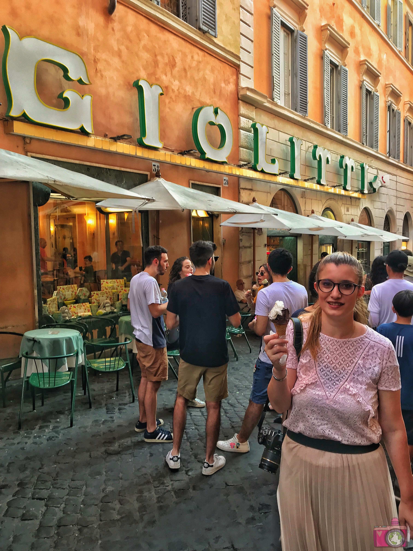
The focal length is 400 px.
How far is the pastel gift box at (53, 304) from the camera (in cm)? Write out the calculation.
Edge pixels: (49, 298), (52, 314)
True span ≈ 25.8 cm
Span in the image = √((52 − 49)² + (314 − 298)²) = 16 px
Distance = focal length × true span / span in the image = 400 × 25.8 / 16 = 645.0 cm
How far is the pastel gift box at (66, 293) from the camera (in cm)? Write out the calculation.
Edge pixels: (56, 293), (77, 293)
True span ≈ 33.5 cm
Span in the image = 77 − 56 = 21 px
Distance = focal length × true span / span in the image = 400 × 33.5 / 21 = 638.1 cm
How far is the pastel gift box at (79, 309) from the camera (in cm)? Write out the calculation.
Edge pixels: (69, 310), (90, 308)
True span ≈ 34.6 cm
Span in the image = √((90 − 69)² + (310 − 308)²) = 21 px
Distance = focal length × true span / span in the image = 400 × 34.6 / 21 = 659.0 cm
